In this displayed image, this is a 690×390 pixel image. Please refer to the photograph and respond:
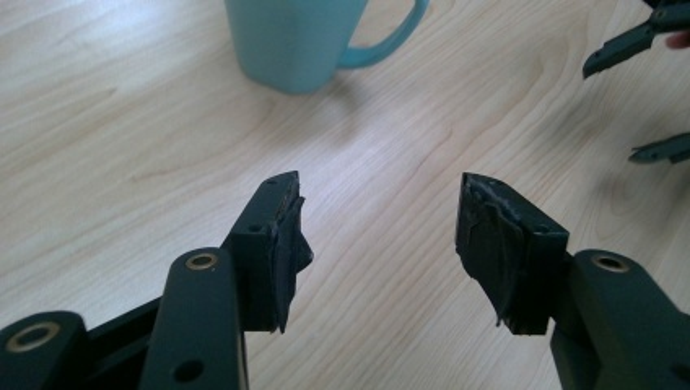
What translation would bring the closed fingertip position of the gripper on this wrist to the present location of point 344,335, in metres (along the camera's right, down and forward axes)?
(-0.010, 0.074, 0.078)

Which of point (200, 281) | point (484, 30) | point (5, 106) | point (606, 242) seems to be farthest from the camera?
point (484, 30)

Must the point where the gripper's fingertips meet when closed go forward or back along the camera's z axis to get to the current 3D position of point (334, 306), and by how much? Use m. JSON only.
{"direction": "forward", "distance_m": 0.083}

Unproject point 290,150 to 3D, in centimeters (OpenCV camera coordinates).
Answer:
(-3.5, -2.9, 22.5)

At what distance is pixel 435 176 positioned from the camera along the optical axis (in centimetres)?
24.3

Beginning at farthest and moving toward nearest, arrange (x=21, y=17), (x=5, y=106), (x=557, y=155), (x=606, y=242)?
1. (x=557, y=155)
2. (x=606, y=242)
3. (x=21, y=17)
4. (x=5, y=106)

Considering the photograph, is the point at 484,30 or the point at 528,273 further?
the point at 484,30

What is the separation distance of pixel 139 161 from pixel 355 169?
0.128 m

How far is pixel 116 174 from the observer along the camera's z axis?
0.637 feet

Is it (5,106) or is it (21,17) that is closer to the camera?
(5,106)

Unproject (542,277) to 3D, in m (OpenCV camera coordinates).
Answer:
(0.042, 0.017, 0.074)

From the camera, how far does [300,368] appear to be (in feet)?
0.587

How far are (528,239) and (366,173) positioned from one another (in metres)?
0.162

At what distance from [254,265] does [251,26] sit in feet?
0.542

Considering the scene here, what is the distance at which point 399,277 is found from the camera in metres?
0.209

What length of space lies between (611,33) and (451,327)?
0.361 meters

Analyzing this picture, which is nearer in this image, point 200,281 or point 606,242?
point 200,281

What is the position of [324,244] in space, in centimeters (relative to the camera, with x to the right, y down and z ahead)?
(-1.2, 2.9, 20.7)

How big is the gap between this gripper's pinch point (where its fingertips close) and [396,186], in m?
0.124

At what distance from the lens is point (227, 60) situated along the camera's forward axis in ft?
0.789

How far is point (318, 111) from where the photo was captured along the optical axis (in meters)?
0.241

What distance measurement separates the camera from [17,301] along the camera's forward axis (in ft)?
0.533

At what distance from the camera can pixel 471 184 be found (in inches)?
3.93

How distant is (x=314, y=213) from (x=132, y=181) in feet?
0.338

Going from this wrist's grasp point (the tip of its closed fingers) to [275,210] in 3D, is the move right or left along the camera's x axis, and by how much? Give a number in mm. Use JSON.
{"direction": "left", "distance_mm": 26}

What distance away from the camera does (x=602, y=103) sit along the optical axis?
31.6cm
